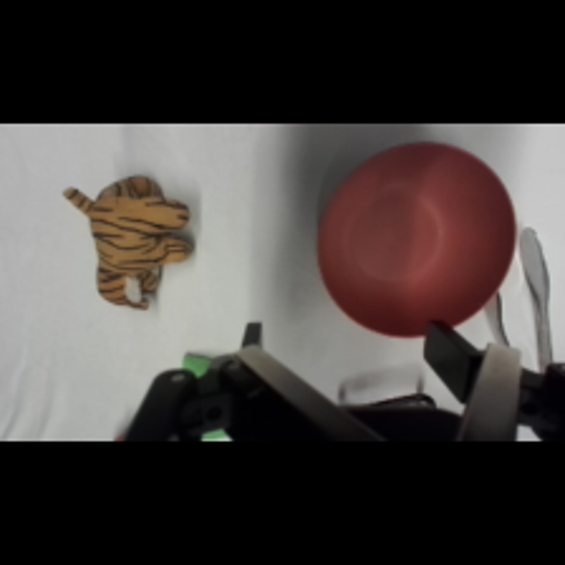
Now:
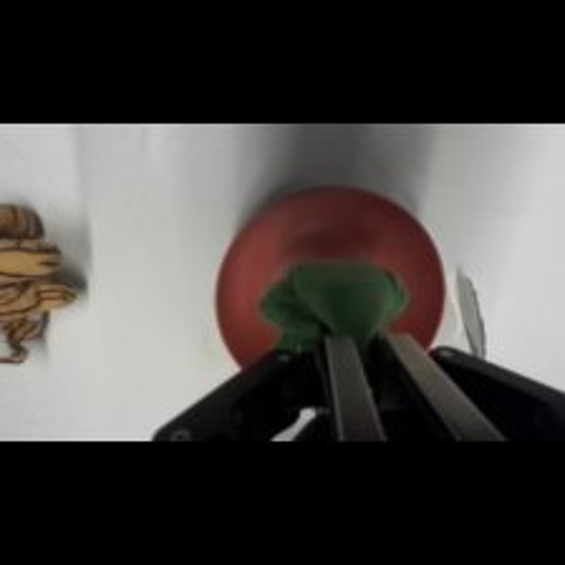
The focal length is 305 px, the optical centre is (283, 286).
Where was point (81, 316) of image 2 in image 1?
[189, 273]
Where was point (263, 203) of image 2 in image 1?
[346, 168]
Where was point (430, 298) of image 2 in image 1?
[500, 239]
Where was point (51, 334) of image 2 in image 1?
[163, 289]
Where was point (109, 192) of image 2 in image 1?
[218, 165]
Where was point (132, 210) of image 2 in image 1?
[236, 180]
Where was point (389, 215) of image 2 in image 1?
[463, 166]
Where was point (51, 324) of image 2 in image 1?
[163, 280]
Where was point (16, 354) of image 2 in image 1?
[143, 301]
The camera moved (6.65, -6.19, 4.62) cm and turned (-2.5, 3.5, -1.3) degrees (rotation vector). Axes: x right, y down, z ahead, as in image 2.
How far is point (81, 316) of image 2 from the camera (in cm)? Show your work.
In image 1: (189, 273)
Lens distortion: small
Corrected for the turn = (189, 273) rotated by (2.5, -3.5, 1.3) degrees = (168, 257)
Parallax in x = 168 − 81 = 87 px
Pixels from centre = 168 − 283 = -115 px
Depth = (focal length × move right − pixels from centre × move ahead) / parallax = (305 × 6.65 − (-115) × 4.62) / 87 = (2028.25 − (-531.3)) / 87 = 2559.55 / 87 = 29.4 cm
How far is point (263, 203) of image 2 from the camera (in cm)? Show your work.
In image 1: (346, 168)
Lens distortion: small
Corrected for the turn = (346, 168) rotated by (2.5, -3.5, 1.3) degrees = (331, 155)
Parallax in x = 331 − 263 = 68 px
Pixels from centre = 331 − 283 = 48 px
Depth = (focal length × move right − pixels from centre × move ahead) / parallax = (305 × 6.65 − 48 × 4.62) / 68 = (2028.25 − 221.76) / 68 = 1806.49 / 68 = 26.6 cm
